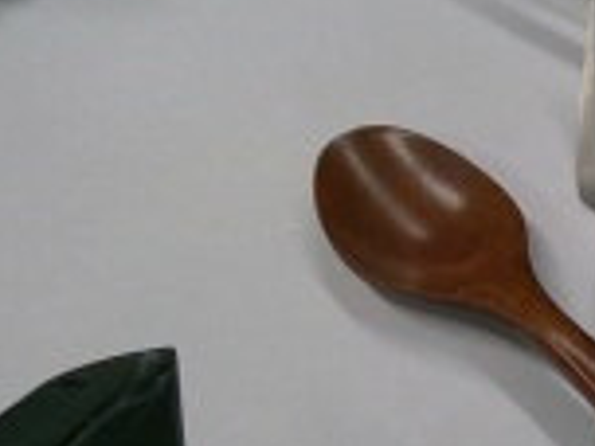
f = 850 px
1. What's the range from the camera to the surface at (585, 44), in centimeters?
~24.5 centimeters
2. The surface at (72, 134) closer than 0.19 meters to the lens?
no
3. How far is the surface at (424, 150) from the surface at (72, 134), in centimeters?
~12.9 centimeters
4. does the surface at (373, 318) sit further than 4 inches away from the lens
yes
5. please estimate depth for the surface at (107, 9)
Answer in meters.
~0.352 meters
